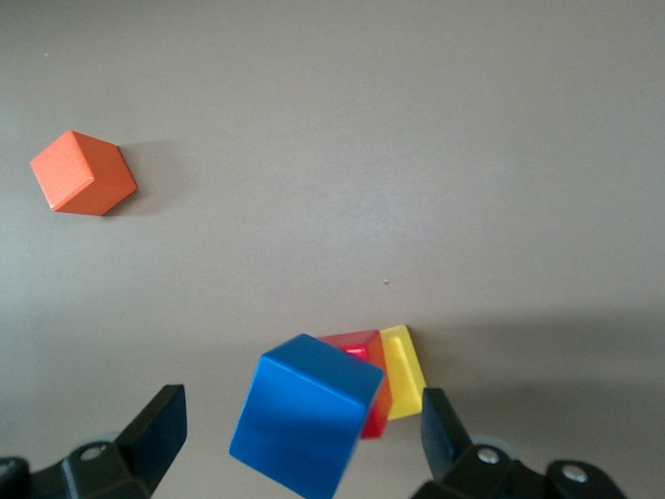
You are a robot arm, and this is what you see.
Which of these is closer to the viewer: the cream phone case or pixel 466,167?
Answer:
Can't see any cream phone case.
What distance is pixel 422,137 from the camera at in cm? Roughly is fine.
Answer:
30
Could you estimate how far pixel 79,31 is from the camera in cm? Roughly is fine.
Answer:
38
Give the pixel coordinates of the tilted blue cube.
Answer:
306,428
